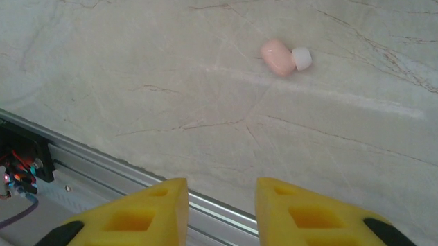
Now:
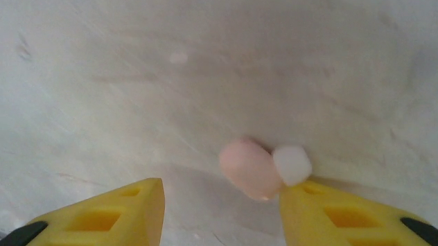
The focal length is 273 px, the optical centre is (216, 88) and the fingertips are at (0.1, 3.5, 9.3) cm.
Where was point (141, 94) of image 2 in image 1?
[216, 17]
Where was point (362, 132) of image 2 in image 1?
[341, 33]
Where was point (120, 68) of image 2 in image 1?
[207, 0]
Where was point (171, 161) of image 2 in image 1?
[226, 65]
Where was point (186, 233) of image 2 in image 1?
[227, 128]
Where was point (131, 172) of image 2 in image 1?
[197, 77]
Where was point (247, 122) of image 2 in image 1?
[277, 31]
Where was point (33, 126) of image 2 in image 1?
[139, 47]
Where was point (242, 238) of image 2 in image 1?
[266, 128]
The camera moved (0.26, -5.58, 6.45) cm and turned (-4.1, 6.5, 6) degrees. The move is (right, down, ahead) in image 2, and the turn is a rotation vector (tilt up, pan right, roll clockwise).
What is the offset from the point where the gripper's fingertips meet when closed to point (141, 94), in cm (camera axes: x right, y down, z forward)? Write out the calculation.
In image 1: (216, 17)
Lens distortion: small
Corrected for the turn = (216, 17) rotated by (4.1, -6.5, -6) degrees = (176, -3)
Disparity in y = -3 − 94 = -97 px
Pixels from centre = -3 − 88 = -91 px
Depth = (focal length × move down − pixels from centre × move ahead) ÷ disparity = (273 × (-5.58) − (-91) × 6.45) ÷ (-97) = (-1523.34 − (-586.95)) ÷ (-97) = -936.39 ÷ (-97) = 9.7 cm
Right of the camera = (x − centre x) × depth ÷ focal length = (141 − 216) × 9.7 ÷ 273 = -2.7 cm
Down from the camera = (y − centre y) × depth ÷ focal length = (94 − 88) × 9.7 ÷ 273 = 0.2 cm
Offset = (right, down, depth) − fingertips = (-2.7, 0.2, 9.7) − (0.1, 3.5, 9.3) = (-2.8, -3.3, 0.4) cm
If I closed now, would that point be between the fingertips? no
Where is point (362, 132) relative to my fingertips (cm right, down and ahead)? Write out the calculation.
In image 1: (341, 33)
Lens distortion: small
Corrected for the turn = (341, 33) rotated by (4.1, -6.5, -6) degrees = (300, 4)
Disparity in y = 4 − 132 = -128 px
Pixels from centre = 4 − 88 = -84 px
Depth = (focal length × move down − pixels from centre × move ahead) ÷ disparity = (273 × (-5.58) − (-84) × 6.45) ÷ (-128) = (-1523.34 − (-541.8)) ÷ (-128) = -981.54 ÷ (-128) = 7.7 cm
Right of the camera = (x − centre x) × depth ÷ focal length = (362 − 216) × 7.7 ÷ 273 = 4.1 cm
Down from the camera = (y − centre y) × depth ÷ focal length = (132 − 88) × 7.7 ÷ 273 = 1.2 cm
Offset = (right, down, depth) − fingertips = (4.1, 1.2, 7.7) − (0.1, 3.5, 9.3) = (4.0, -2.3, -1.6) cm
If I closed now, would that point be between the fingertips? no
